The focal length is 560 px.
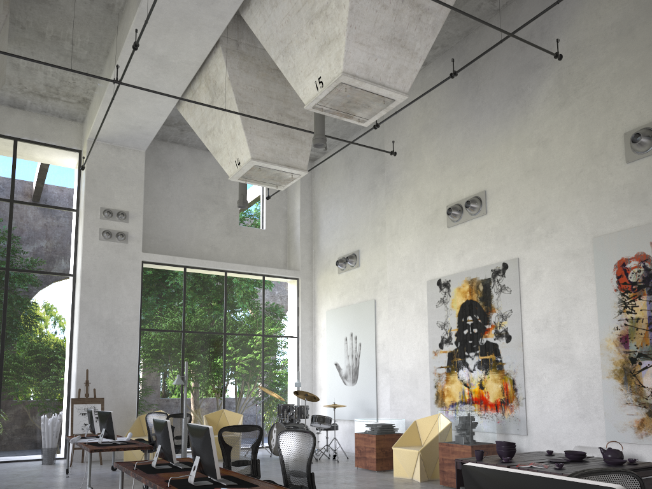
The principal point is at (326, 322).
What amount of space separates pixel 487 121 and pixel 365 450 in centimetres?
675

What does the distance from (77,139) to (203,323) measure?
17.8 metres

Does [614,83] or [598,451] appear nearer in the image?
[598,451]

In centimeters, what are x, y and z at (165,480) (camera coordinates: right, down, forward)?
(-159, 156, 552)

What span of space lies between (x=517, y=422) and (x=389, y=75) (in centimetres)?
592

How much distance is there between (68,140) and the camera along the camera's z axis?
14.3 meters

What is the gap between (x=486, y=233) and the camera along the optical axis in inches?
407

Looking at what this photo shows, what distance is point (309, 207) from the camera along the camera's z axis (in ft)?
55.6

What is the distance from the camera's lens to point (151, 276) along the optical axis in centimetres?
3266

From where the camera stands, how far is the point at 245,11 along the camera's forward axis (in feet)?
30.7

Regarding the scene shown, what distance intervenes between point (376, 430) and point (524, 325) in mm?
17497

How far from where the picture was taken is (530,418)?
9263 millimetres

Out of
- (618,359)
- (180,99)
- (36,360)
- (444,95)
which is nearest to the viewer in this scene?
(618,359)

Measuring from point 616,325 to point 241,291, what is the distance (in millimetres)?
29343

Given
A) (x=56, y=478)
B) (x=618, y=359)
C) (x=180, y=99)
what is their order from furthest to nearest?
(x=56, y=478) → (x=180, y=99) → (x=618, y=359)

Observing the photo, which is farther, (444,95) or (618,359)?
(444,95)

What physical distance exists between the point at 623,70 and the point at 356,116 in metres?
3.96

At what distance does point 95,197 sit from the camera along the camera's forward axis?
13.8 meters

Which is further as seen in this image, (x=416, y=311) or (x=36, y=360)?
(x=36, y=360)

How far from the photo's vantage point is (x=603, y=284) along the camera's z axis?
8.27 metres

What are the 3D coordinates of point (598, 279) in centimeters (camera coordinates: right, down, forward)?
(407, -63, 834)

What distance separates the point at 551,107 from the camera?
30.4 feet

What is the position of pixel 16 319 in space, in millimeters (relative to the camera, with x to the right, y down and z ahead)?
(-14573, -140, 26365)
